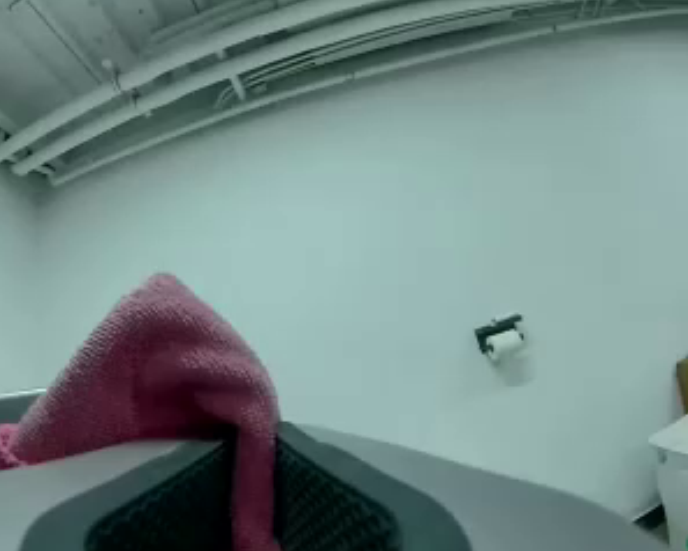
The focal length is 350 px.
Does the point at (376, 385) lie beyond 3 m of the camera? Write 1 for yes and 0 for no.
0
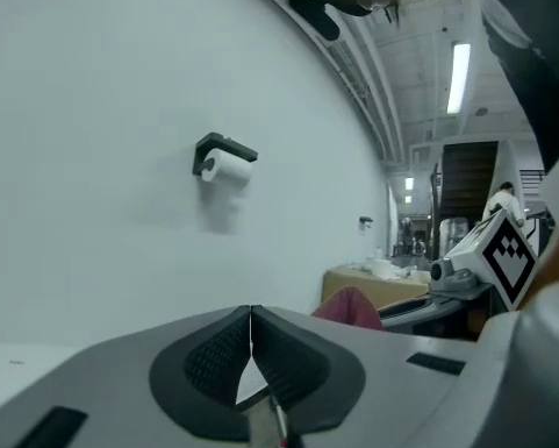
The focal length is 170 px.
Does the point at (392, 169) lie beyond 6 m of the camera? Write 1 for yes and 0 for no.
0
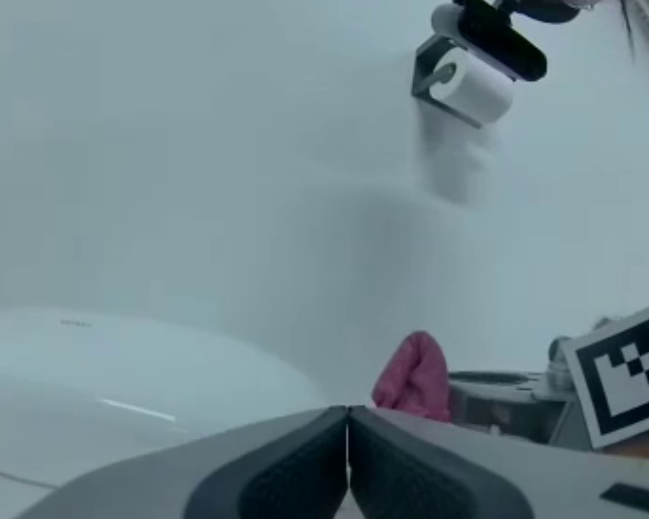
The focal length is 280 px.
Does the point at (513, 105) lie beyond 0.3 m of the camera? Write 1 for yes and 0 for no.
1
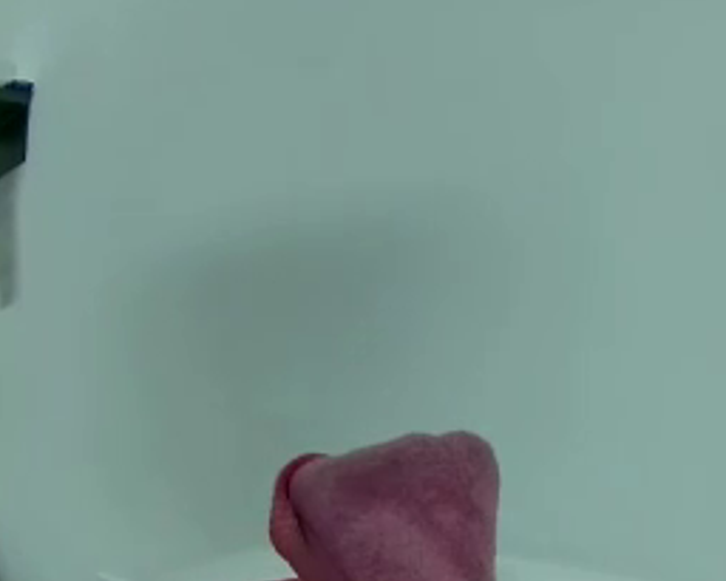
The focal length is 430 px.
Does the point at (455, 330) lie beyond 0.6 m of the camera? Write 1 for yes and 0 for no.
0
